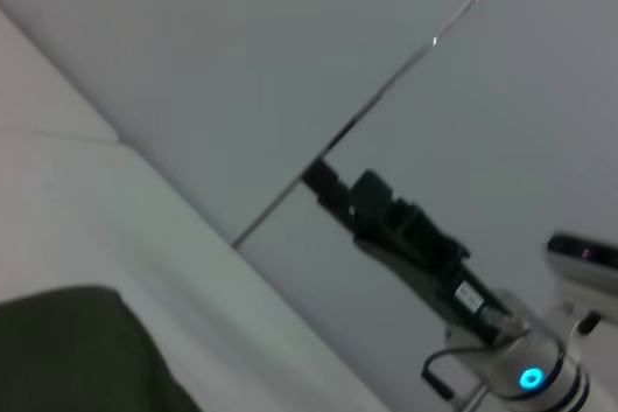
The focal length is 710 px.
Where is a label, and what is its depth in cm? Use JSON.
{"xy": [468, 295], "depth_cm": 44.7}
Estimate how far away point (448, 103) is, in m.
0.71
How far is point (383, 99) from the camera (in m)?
0.73
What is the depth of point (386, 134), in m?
0.74
